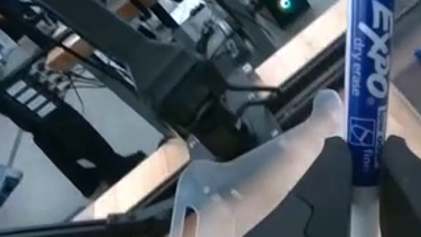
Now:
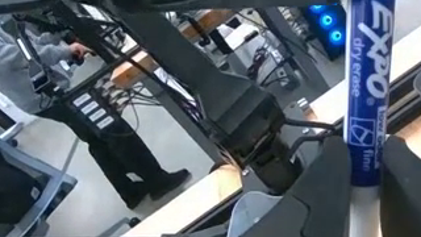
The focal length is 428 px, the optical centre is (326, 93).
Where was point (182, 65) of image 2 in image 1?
[107, 37]
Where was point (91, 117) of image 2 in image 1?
[30, 106]
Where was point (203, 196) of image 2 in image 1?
[151, 173]
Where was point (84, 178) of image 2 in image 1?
[32, 170]
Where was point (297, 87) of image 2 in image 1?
[250, 58]
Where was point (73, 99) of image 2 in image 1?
[6, 88]
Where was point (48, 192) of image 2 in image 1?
out of view
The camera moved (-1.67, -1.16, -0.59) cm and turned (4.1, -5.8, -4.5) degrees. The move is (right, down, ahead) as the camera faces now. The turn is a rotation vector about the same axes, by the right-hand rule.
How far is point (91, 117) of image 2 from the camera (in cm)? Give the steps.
Match in image 1: (30, 106)
Lens distortion: small
Without the rotation = (30, 106) rotated by (-4.1, 5.8, 4.5) degrees = (88, 115)
Shift in x = 88 - 91 = -3 px, too small to triangulate
Depth by eye: about 188.0 cm
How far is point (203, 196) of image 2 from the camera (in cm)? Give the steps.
Match in image 1: (151, 173)
Lens distortion: small
Without the rotation = (151, 173) rotated by (-4.1, 5.8, 4.5) degrees = (191, 190)
Shift in x = 191 - 203 = -12 px
Pixels from centre = 191 - 326 = -135 px
Depth = (focal length * move right - pixels from centre * move ahead) / shift = (428 * (-1.67) - (-135) * (-0.59)) / (-12) = (-714.76 - 79.65) / (-12) = -794.41 / (-12) = 66.2 cm
